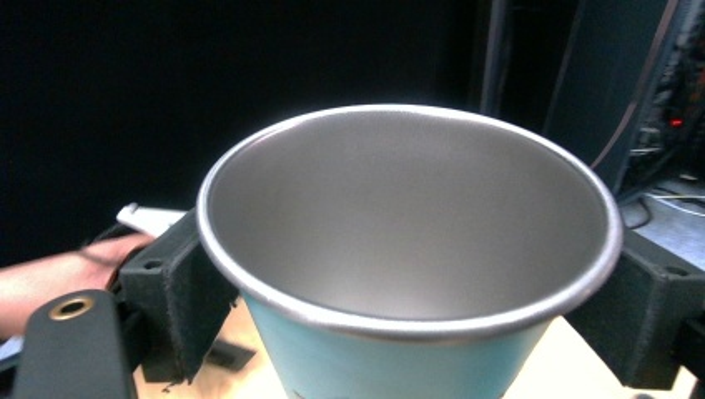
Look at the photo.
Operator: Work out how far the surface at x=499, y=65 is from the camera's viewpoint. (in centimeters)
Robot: 132.8 centimeters
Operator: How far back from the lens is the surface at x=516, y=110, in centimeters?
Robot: 137.2 centimeters
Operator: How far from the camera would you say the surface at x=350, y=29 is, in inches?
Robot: 45.0 inches
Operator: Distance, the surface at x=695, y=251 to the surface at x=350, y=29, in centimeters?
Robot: 156.4 centimeters
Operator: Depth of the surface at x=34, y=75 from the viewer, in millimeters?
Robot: 809 millimeters
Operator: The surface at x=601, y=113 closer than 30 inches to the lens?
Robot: no
